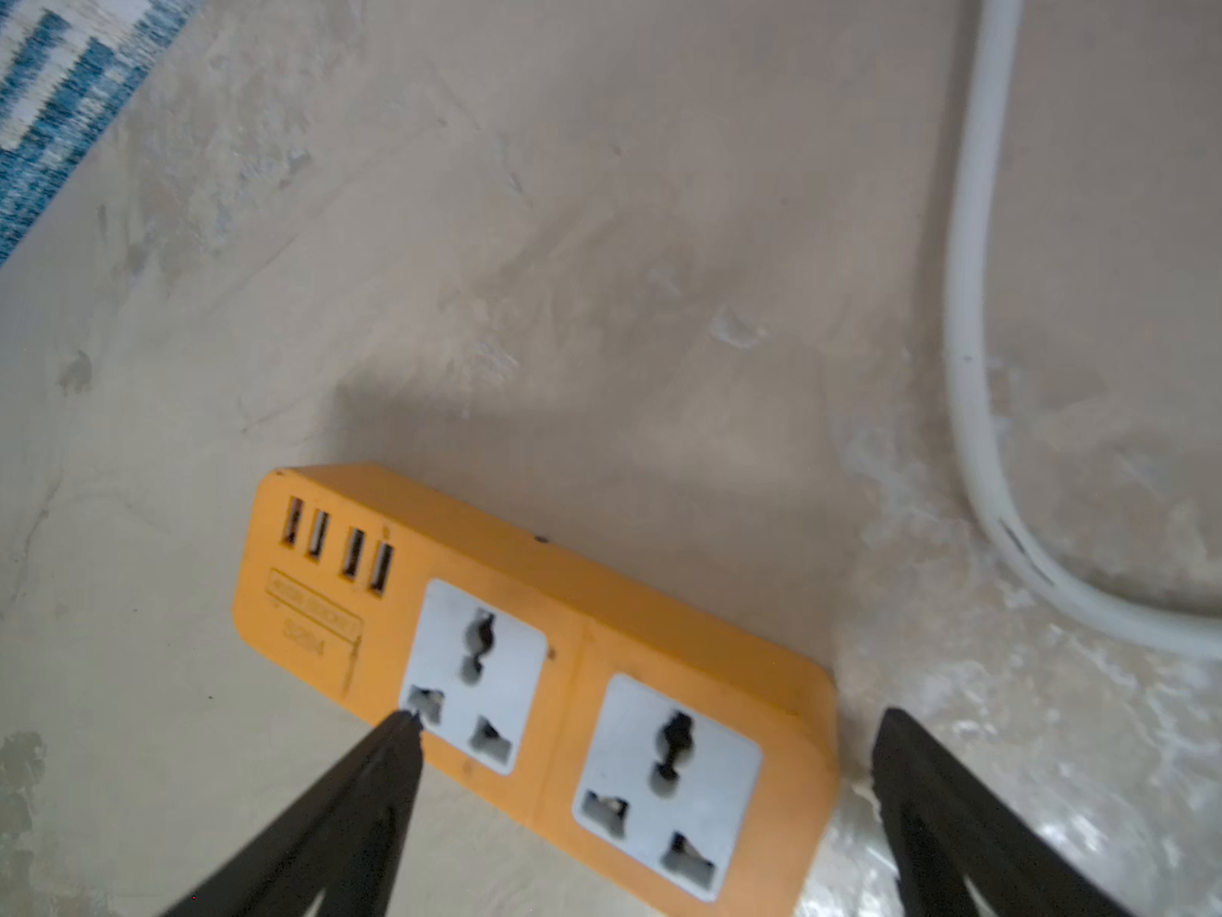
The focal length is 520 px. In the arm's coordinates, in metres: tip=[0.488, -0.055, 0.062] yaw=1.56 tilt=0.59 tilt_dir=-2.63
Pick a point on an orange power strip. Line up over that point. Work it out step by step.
Orange power strip: at (621, 636)
Going straight down, the gripper lands at: (672, 714)
Error right in the picture ≈ -0.011 m
Error up in the picture ≈ 0.015 m
Picture right, in the arm's axes = (cos(yaw), sin(yaw)) = (cos(1.56), sin(1.56)) = (0.011, 1.000)
Picture up, in the arm's axes = (-sin(yaw), cos(yaw)) = (-1.000, 0.011)
Move = error right · picture right + error up · picture up = -0.011 · (0.011, 1.000) + 0.015 · (-1.000, 0.011) = (-0.015, -0.011) m
Goal = tip + move = (0.488, -0.055) + (-0.015, -0.011) = (0.473, -0.066) m
Length of the move = √((-0.015)² + (-0.011)²) = 0.019 m
Lined up to begin with (within 0.02 m)? 0.019 < 0.02, so yes
